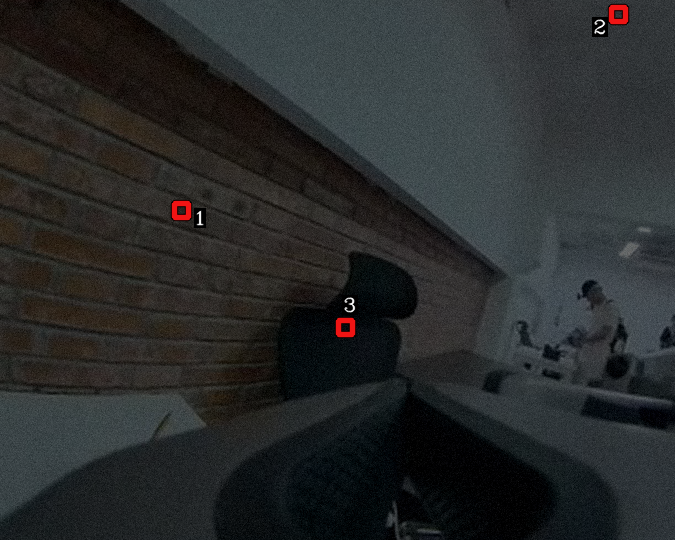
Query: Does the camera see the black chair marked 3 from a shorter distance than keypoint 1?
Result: No
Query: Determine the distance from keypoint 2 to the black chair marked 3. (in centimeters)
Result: 252.9
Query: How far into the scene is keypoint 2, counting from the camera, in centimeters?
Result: 127.7
